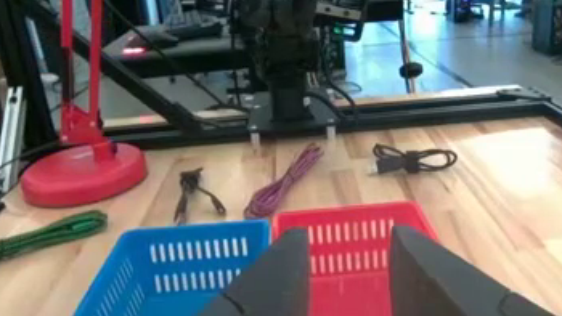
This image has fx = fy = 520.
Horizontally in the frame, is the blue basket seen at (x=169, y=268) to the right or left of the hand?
left
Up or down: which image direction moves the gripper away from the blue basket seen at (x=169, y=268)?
up
